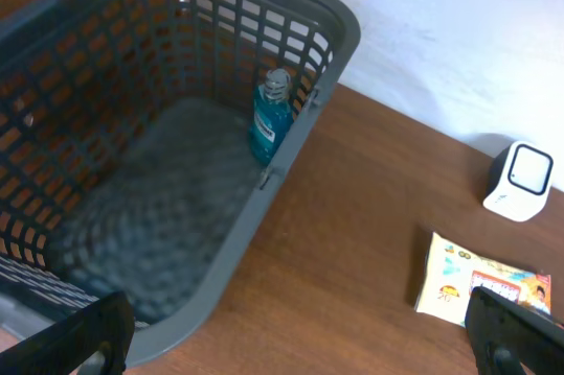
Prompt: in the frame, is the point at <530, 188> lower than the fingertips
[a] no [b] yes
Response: [a] no

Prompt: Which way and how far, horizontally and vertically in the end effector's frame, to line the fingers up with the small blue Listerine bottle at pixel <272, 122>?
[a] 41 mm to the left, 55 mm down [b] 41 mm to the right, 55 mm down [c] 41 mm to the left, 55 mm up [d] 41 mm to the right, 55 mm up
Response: [a] 41 mm to the left, 55 mm down

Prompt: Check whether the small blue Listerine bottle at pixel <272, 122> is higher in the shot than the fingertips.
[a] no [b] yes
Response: [b] yes

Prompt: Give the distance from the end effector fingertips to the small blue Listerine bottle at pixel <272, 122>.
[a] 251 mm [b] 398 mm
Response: [b] 398 mm

